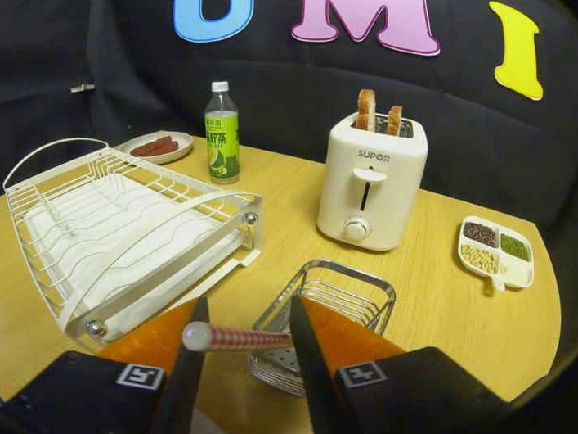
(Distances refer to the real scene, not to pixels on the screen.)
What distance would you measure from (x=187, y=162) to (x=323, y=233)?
377 mm

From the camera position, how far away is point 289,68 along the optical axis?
1.805ft

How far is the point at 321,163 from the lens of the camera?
0.612m

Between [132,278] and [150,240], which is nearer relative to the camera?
[132,278]

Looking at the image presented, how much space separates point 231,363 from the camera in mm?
206

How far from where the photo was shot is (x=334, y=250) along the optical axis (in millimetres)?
353

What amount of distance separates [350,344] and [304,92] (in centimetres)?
62.4

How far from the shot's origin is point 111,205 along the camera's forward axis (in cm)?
38.4

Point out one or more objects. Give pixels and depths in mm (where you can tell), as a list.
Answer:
- wire basket (350, 291)
- spoon (234, 336)
- dish rack (127, 235)
- table (459, 300): 269 mm
- toaster (371, 182): 276 mm

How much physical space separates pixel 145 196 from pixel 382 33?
0.622 m

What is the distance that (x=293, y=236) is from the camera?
376 millimetres

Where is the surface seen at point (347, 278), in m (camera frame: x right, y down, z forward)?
(0.070, 0.084, 0.306)

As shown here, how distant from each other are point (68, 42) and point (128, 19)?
0.275m

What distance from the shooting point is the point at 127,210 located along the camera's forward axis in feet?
1.236

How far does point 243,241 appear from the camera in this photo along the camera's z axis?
33.1cm

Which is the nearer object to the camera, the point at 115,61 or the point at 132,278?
the point at 132,278

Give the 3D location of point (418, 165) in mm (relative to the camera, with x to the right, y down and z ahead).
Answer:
(148, -63, 274)

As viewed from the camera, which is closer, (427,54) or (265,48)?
(427,54)
